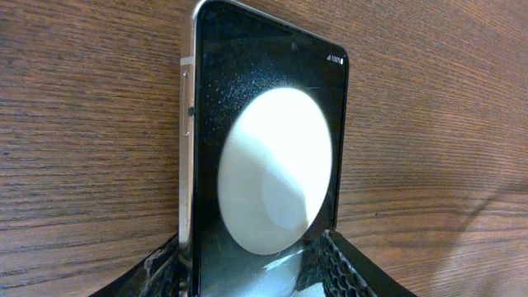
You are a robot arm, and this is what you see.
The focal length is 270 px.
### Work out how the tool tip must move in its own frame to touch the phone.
0.001 m to the right, 0.034 m up and 0.008 m forward

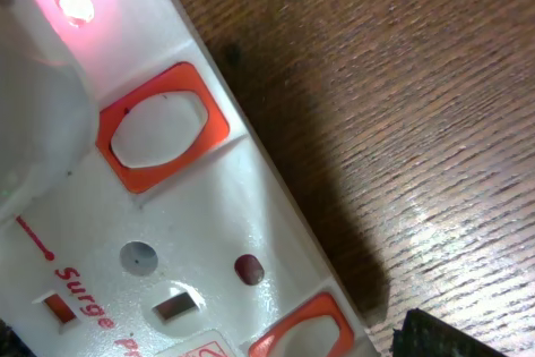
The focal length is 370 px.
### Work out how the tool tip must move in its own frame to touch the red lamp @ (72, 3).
0.024 m to the left, 0.074 m up and 0.008 m back

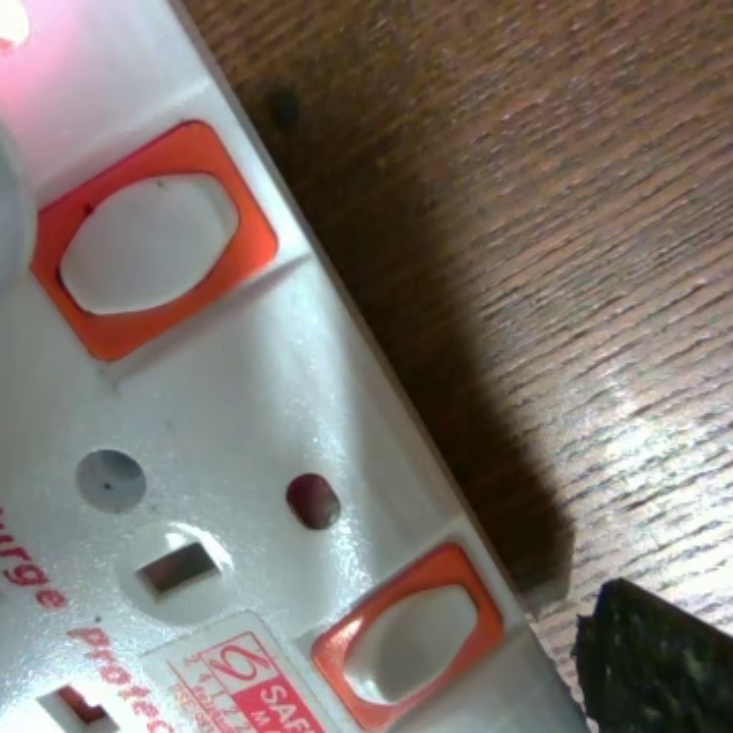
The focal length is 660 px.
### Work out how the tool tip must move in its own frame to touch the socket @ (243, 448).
0.003 m to the left, 0.035 m up and 0.014 m back

